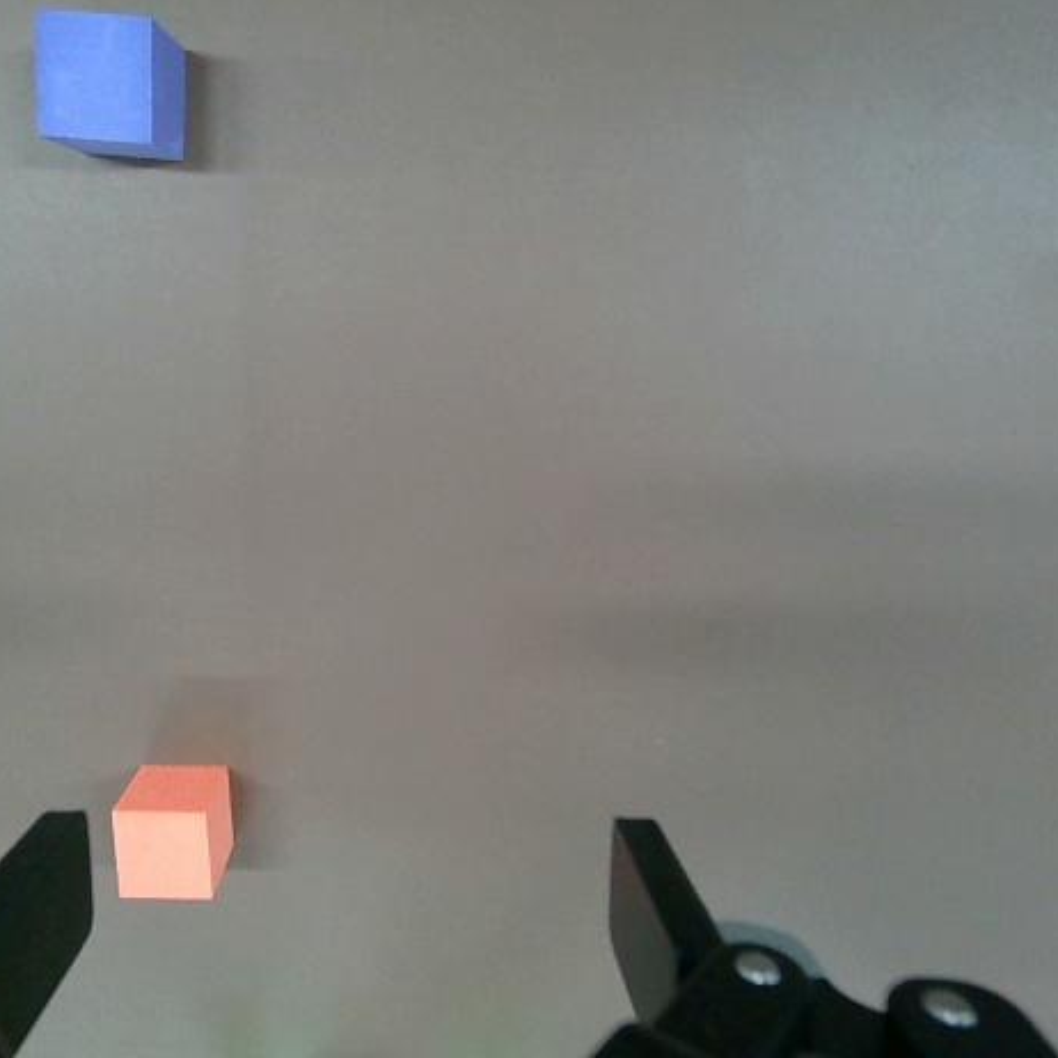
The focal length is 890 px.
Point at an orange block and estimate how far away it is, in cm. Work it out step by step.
Pixel: (170, 816)
Edges: (172, 766), (172, 898)
Apparent size = 898 - 766 = 132 px
Actual size ~ 8.4 cm
Depth = focal length * actual size / apparent size = 890 * 8.4 / 132 = 56.6 cm
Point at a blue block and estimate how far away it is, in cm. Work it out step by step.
Pixel: (108, 72)
Edges: (37, 84), (184, 84)
Apparent size = 184 - 37 = 147 px
Actual size ~ 7.7 cm
Depth = focal length * actual size / apparent size = 890 * 7.7 / 147 = 46.6 cm
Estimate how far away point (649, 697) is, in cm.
58.9
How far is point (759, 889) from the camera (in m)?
0.624
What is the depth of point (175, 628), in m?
0.583
